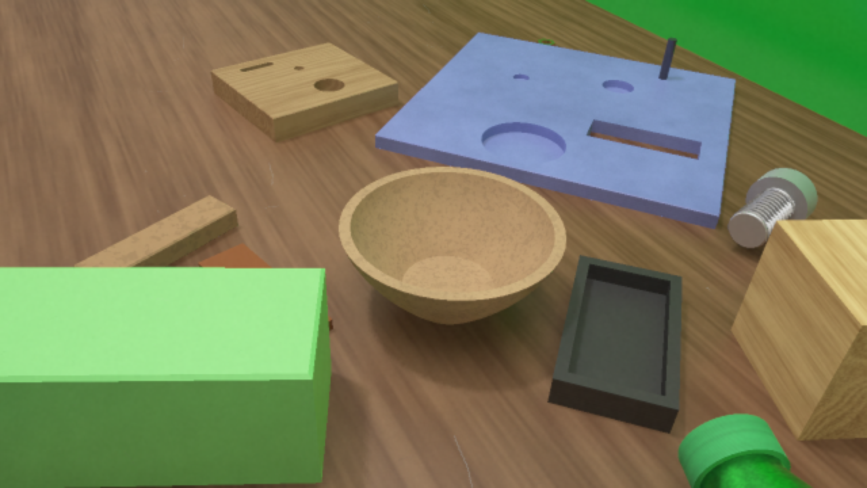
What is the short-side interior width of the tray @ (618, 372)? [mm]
36
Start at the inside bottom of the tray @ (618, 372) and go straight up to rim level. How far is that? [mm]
9
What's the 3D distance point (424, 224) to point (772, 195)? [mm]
178
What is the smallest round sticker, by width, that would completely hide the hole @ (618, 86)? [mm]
22
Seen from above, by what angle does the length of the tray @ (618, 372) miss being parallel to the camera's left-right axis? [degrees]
73
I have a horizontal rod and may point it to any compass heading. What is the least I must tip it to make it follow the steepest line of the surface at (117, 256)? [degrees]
0
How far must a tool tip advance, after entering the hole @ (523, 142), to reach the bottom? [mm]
7
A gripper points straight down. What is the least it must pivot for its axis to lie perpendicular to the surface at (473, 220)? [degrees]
53
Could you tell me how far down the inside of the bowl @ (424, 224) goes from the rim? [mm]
32
